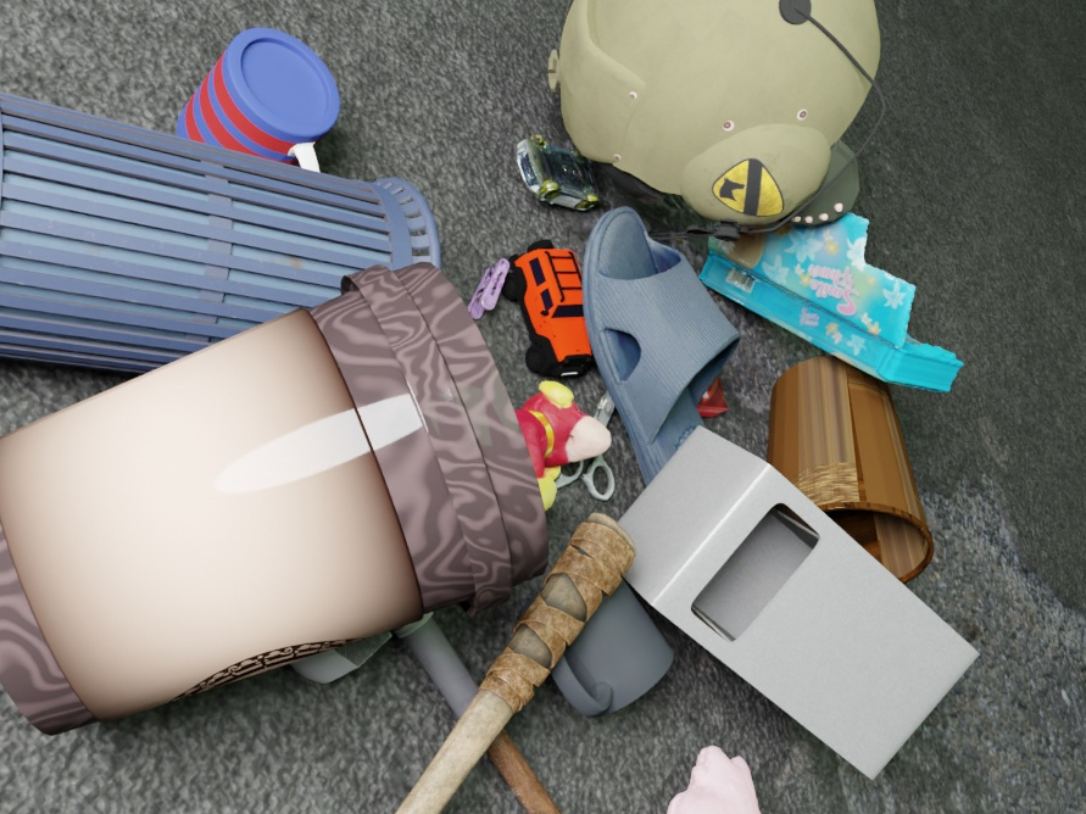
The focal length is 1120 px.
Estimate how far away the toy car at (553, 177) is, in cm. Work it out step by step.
Opposite edges: (516, 157), (599, 195)
Actual span ≈ 7.3 cm
Apparent span = sqrt((599 - 516)^2 + (195 - 157)^2) = 91 px
Depth = focal length * actual span / apparent span = 1120 * 7.3 / 91 = 89.8 cm
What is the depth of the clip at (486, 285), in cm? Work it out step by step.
Opposite edges: (506, 258), (475, 320)
Actual span ≈ 5.0 cm
Apparent span = sqrt((506 - 475)^2 + (320 - 258)^2) = 69 px
Depth = focal length * actual span / apparent span = 1120 * 5.0 / 69 = 81.2 cm
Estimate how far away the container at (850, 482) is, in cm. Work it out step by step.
Opposite edges: (771, 396), (934, 544)
Actual span ≈ 18.3 cm
Apparent span = sqrt((934 - 771)^2 + (544 - 396)^2) = 220 px
Depth = focal length * actual span / apparent span = 1120 * 18.3 / 220 = 93.2 cm
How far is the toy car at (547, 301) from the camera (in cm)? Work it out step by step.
Opposite edges: (539, 240), (559, 379)
Actual span ≈ 10.4 cm
Apparent span = sqrt((559 - 539)^2 + (379 - 240)^2) = 140 px
Depth = focal length * actual span / apparent span = 1120 * 10.4 / 140 = 83.2 cm
